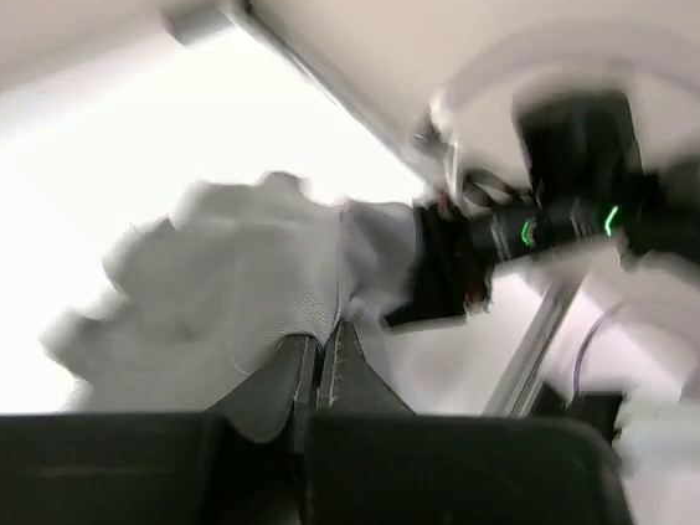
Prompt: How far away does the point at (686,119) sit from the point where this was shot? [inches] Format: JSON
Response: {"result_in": 22.5}

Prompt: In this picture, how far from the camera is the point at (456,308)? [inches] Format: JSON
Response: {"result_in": 14.8}

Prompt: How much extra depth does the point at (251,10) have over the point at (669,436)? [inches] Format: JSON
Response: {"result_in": 14.3}

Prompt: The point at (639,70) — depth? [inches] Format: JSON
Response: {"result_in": 22.4}

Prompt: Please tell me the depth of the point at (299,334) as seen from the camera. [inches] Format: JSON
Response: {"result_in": 5.0}

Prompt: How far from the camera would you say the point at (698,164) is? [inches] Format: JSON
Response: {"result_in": 11.7}

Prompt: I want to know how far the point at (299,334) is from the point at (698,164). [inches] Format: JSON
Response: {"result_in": 11.6}

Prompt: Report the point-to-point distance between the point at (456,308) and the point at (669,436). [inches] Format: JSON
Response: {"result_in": 10.1}

